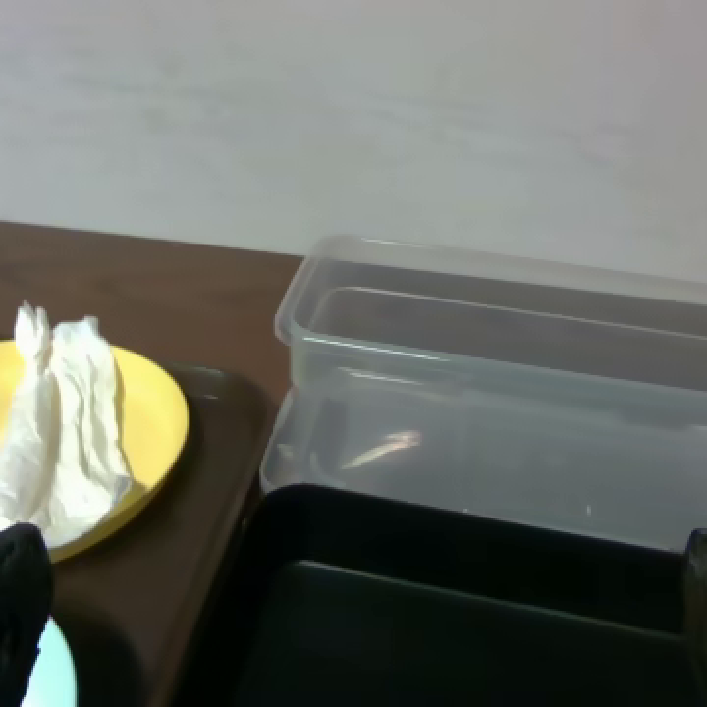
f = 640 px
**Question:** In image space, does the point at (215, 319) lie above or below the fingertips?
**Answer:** Above

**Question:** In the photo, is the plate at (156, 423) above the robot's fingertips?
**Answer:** Yes

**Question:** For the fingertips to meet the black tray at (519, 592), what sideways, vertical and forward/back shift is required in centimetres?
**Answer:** Right 7.5 cm, down 15.2 cm and forward 14.9 cm

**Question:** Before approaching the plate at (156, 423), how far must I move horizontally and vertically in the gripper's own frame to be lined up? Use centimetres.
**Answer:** Left 11.5 cm and down 11.7 cm

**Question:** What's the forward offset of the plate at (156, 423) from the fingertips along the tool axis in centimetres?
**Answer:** 24.1 cm

